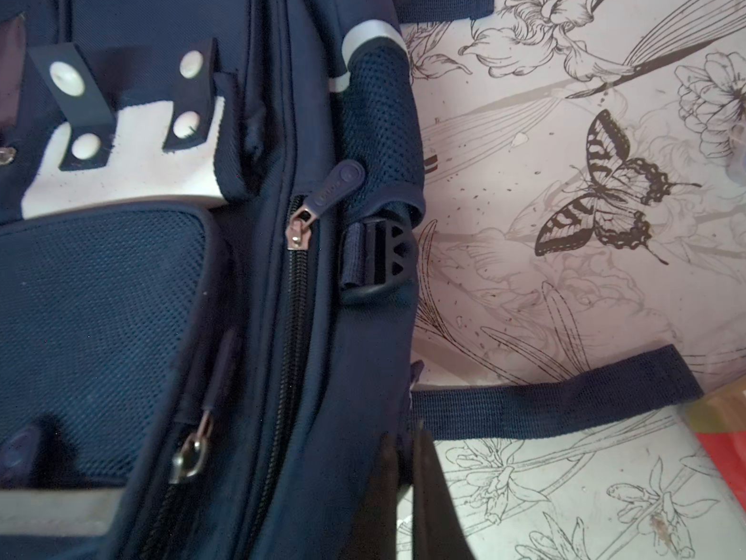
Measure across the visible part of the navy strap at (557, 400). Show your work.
Actual size ≈ 13.3 cm
Edge pixels: (423, 425), (692, 376)
Apparent size = sqrt((692 - 423)^2 + (425 - 376)^2) = 273 px
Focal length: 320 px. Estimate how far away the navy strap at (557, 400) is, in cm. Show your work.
Depth = focal length * actual size / apparent size = 320 * 13.3 / 273 = 15.6 cm
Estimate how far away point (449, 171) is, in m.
0.200
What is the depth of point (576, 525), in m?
0.156
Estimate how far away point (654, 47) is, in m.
0.194
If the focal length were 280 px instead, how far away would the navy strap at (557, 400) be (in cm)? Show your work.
Depth = focal length * actual size / apparent size = 280 * 13.3 / 273 = 13.6 cm
